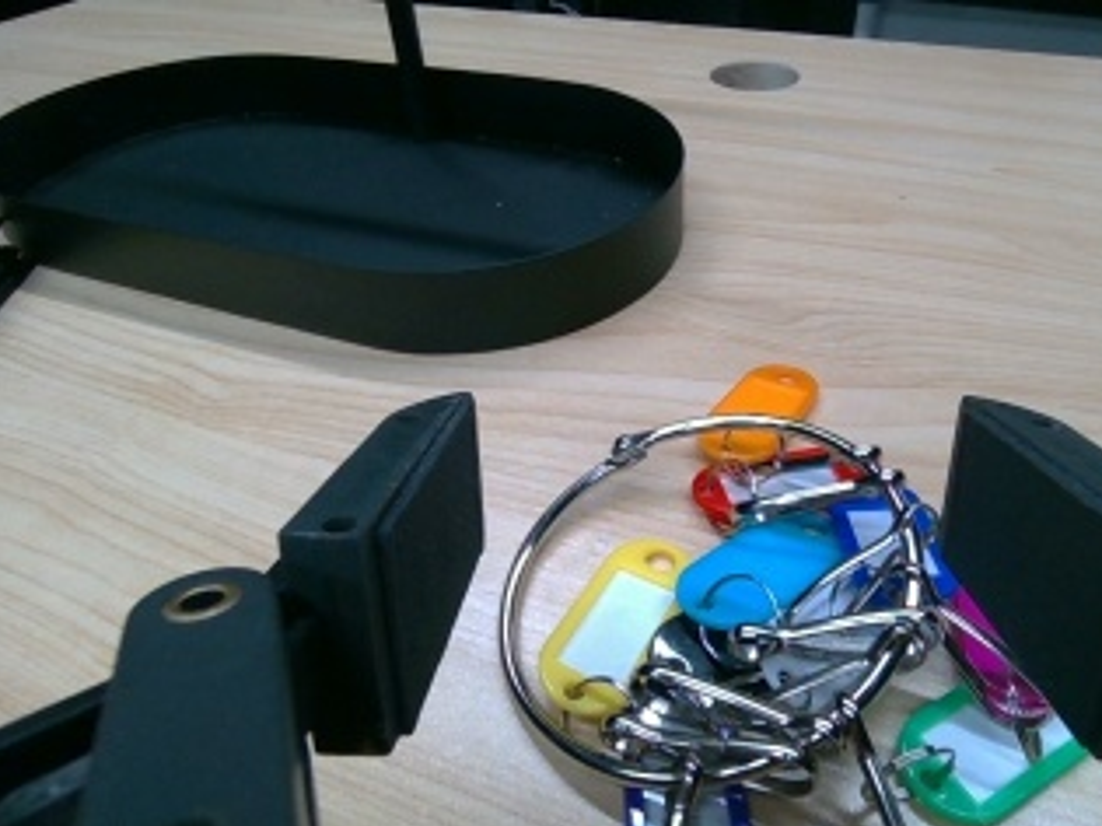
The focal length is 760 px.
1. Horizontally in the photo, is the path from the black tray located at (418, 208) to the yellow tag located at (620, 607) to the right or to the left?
Right
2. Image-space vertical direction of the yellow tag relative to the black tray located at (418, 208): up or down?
Down
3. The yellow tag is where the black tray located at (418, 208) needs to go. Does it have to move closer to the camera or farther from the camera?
Closer
